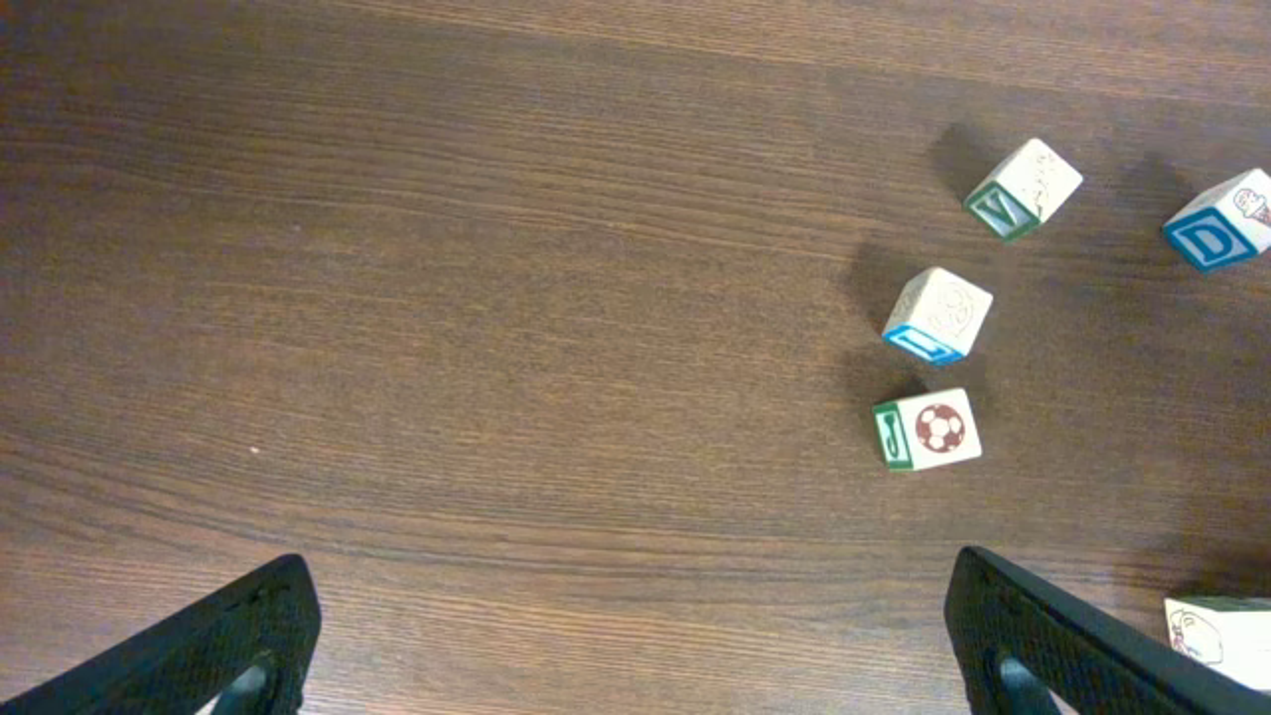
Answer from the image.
Prompt: From the camera's view, the soccer-ball block @ (928, 435) is not on which side of the blue-marked block @ (1202, 235): right or left?
Response: right

Prompt: Would the blue-marked block @ (1202, 235) have a bigger row number than the soccer-ball block @ (928, 435) in an image array where row 0 is the top?
Response: no

Prompt: To protect a centred gripper from the soccer-ball block @ (928, 435), on which side should a bumper pad go, left or right?
Response: right

